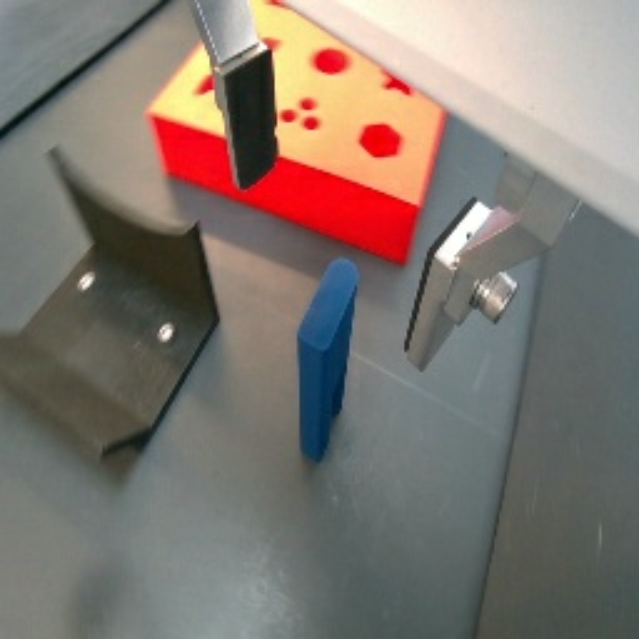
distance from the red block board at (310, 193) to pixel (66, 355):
20 cm
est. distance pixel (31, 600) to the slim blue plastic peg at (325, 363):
19 cm
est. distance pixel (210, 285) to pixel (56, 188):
20 cm
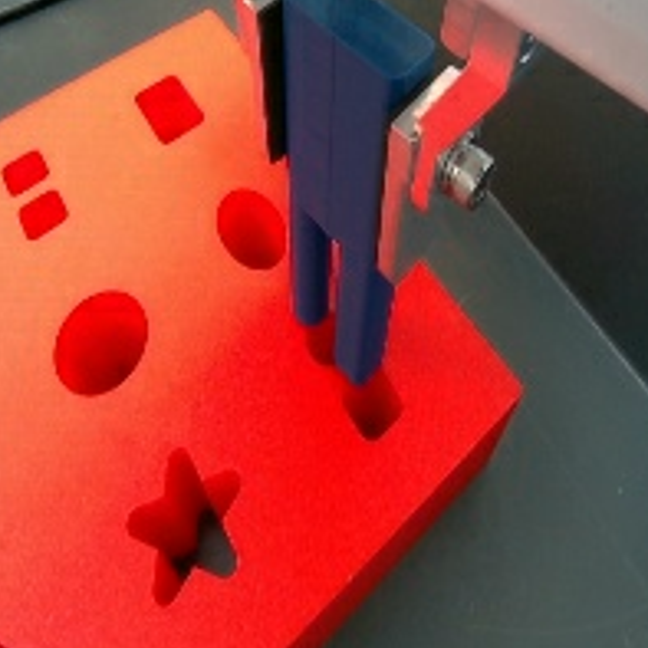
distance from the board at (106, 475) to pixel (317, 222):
10 cm
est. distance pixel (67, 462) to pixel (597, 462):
21 cm
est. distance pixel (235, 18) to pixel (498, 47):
31 cm
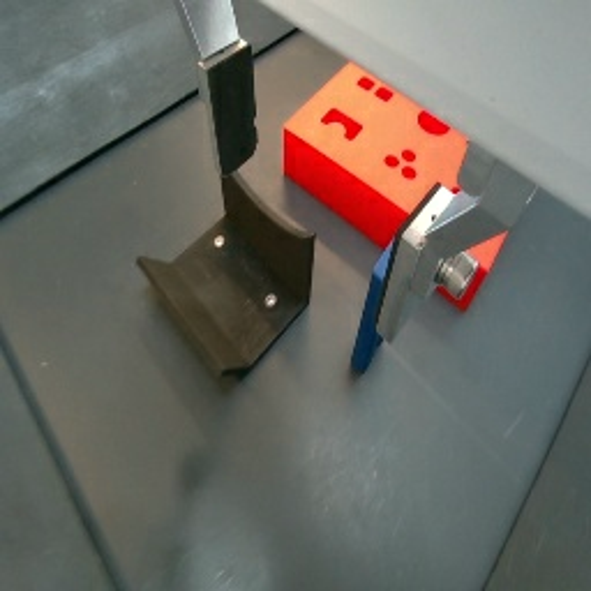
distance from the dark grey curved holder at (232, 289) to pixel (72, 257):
17 cm
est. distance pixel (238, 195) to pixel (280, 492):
20 cm
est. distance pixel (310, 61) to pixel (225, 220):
27 cm
